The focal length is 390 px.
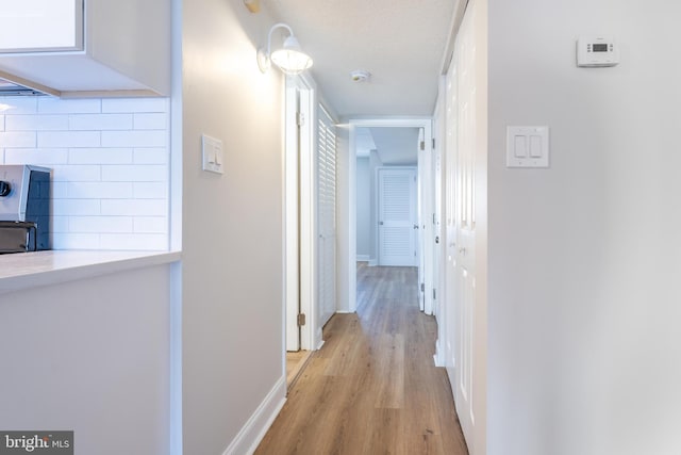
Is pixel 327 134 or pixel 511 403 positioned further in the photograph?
pixel 327 134

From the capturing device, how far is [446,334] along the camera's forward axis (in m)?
2.64

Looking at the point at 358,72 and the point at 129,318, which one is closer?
the point at 129,318

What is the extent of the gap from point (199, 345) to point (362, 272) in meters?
6.36

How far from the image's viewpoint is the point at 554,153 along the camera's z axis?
3.80 ft

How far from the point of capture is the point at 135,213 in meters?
1.22

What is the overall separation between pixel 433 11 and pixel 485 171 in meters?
1.27

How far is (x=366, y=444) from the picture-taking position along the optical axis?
181 cm

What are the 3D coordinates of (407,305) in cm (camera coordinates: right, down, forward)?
(81, 95, 480)

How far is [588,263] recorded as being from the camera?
1151mm

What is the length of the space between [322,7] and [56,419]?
199 cm

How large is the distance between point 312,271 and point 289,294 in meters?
0.25

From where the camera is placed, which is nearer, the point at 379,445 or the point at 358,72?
the point at 379,445

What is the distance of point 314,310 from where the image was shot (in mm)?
3127

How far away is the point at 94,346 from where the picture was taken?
892mm

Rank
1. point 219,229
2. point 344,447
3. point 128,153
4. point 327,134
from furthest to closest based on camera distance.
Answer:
point 327,134
point 344,447
point 219,229
point 128,153

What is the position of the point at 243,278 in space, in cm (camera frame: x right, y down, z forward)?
(-42, 22, 171)

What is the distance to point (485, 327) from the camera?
1208mm

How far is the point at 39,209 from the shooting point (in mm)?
1223

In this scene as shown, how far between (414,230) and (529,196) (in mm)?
7295

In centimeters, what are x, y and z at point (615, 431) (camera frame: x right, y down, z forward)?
(81, 60, 115)

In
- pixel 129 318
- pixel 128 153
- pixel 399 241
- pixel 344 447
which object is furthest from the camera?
pixel 399 241

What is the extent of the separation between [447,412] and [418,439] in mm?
327
